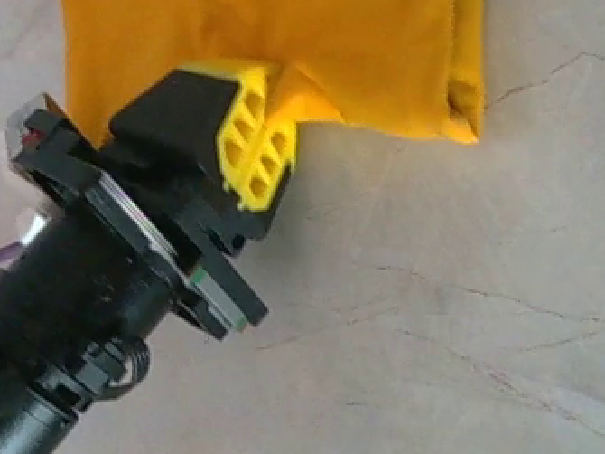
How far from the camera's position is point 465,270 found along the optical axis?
0.27m

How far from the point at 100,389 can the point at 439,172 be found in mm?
143

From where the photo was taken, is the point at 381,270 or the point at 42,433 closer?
the point at 42,433

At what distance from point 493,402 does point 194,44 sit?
19.1 cm

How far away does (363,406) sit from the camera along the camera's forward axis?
0.30 meters

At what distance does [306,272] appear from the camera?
1.011 ft

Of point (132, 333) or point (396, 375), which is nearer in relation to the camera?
point (132, 333)

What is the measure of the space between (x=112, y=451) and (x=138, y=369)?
0.18m

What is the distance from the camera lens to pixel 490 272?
26.0 cm

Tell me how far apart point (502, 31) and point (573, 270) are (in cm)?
8.2

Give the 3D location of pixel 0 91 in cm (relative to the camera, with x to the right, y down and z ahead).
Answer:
(-19.9, -9.0, 44.7)

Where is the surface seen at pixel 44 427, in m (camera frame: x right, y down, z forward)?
(-0.083, 0.065, 0.218)

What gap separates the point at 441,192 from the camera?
269 mm

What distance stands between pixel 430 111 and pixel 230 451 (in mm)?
193

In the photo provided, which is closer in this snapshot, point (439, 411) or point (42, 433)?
point (42, 433)

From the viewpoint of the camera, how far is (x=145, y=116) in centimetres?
26.0

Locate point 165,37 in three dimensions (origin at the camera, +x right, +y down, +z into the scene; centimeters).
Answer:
(-6.4, -8.8, 32.6)

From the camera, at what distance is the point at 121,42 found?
1.128 feet

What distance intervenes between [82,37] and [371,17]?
0.17m

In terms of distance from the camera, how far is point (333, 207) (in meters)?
0.30

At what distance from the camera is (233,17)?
11.84 inches

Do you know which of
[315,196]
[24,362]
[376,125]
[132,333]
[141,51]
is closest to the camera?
[24,362]

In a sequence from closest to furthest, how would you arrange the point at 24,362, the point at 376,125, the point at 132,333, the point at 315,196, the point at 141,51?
the point at 24,362 < the point at 132,333 < the point at 376,125 < the point at 315,196 < the point at 141,51
